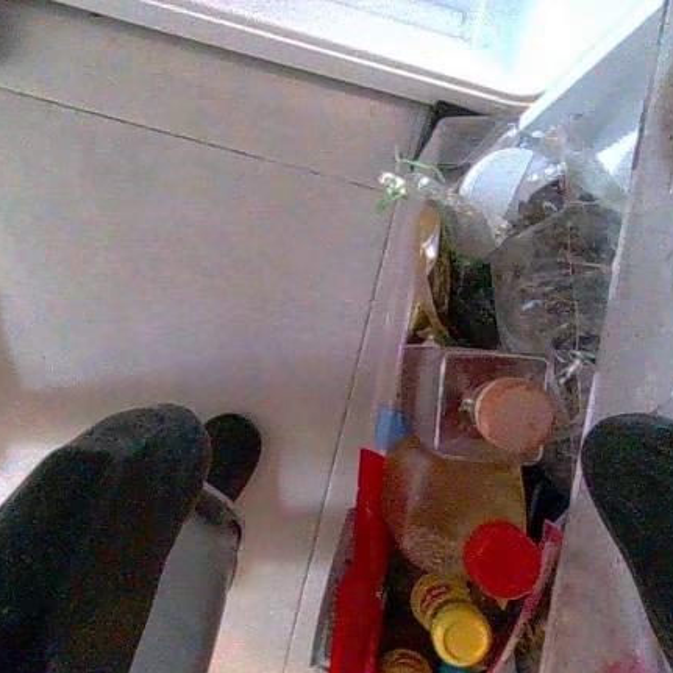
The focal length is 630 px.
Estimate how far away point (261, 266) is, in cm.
64.0
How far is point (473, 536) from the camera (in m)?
0.333
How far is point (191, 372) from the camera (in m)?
0.645
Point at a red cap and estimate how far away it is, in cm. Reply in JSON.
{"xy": [498, 553], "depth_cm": 32.5}
